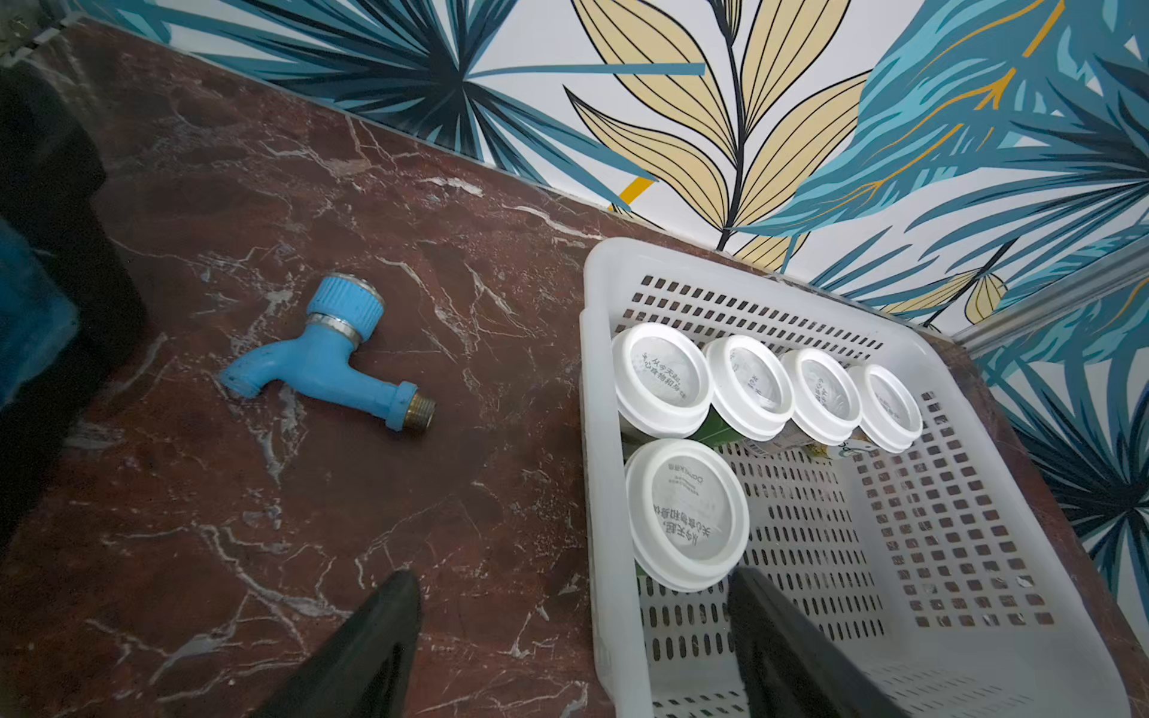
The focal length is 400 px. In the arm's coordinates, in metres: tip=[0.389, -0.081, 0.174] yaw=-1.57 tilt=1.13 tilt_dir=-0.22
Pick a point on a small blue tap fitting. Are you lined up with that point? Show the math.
Small blue tap fitting: at (305, 362)
Going straight down, the gripper lands at: (447, 625)
Offset right in the image: about -0.102 m
Offset up in the image: about 0.114 m
Image right, in the arm's axes = (cos(yaw), sin(yaw)) = (cos(-1.57), sin(-1.57)) = (0.001, -1.000)
Image up, in the arm's axes = (-sin(yaw), cos(yaw)) = (1.000, 0.001)
Move = offset right * image right + offset up * image up = -0.102 * (0.001, -1.000) + 0.114 * (1.000, 0.001) = (0.114, 0.102) m
Goal = tip + move = (0.389, -0.081) + (0.114, 0.102) = (0.503, 0.021) m
Distance to move = sqrt(0.114^2 + 0.102^2) = 0.153 m
Lined up (within 0.02 m)? 0.153 >= 0.02, so no
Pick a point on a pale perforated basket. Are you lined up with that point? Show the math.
Pale perforated basket: at (903, 547)
Going straight down, the gripper lands at: (447, 625)
Offset right in the image: about 0.360 m
Offset up in the image: about 0.057 m
Image right, in the arm's axes = (cos(yaw), sin(yaw)) = (cos(-1.57), sin(-1.57)) = (0.001, -1.000)
Image up, in the arm's axes = (-sin(yaw), cos(yaw)) = (1.000, 0.001)
Move = offset right * image right + offset up * image up = 0.360 * (0.001, -1.000) + 0.057 * (1.000, 0.001) = (0.057, -0.360) m
Goal = tip + move = (0.389, -0.081) + (0.057, -0.360) = (0.446, -0.441) m
Distance to move = sqrt(0.057^2 + (-0.360)^2) = 0.364 m
Lined up (within 0.02 m)? 0.364 >= 0.02, so no
